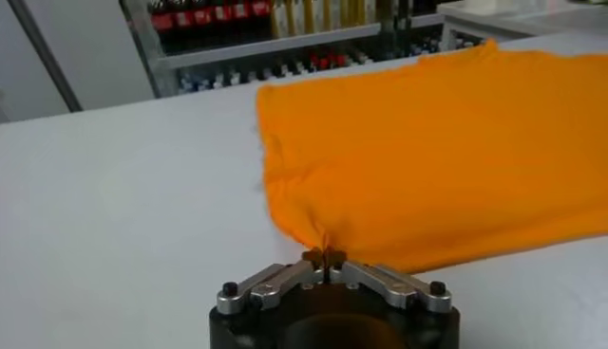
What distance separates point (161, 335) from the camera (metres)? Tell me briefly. The distance between the lens and point (161, 335) is 0.213 m.
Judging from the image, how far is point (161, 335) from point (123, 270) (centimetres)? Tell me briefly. Measured point to point, point (161, 335) and point (123, 270) are 8.1 cm apart.
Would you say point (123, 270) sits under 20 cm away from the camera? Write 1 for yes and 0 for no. 0
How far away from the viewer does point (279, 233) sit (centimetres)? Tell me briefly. The range from the camera to point (279, 233) is 27.9 cm.
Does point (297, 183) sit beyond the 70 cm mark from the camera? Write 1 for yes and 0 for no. 0
